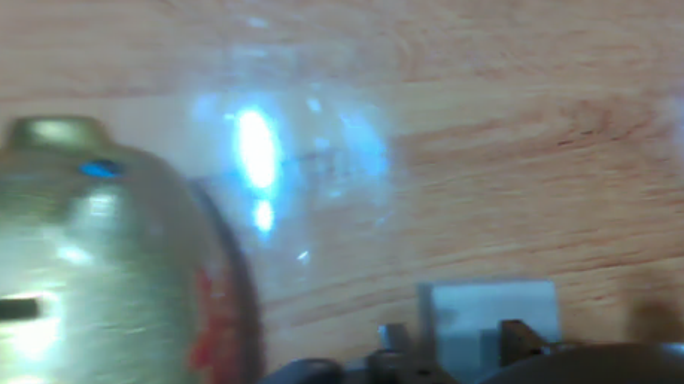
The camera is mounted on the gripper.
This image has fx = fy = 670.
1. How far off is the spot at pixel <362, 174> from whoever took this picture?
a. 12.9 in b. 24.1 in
a.
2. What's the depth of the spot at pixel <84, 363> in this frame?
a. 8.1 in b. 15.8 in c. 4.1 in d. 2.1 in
a.
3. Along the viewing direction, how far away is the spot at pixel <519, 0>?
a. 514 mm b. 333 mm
b.
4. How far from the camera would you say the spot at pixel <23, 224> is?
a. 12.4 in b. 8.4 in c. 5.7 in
b.
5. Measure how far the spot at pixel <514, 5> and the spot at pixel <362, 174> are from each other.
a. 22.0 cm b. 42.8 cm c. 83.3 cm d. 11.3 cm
d.
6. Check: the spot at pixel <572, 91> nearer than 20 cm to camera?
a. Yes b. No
b.
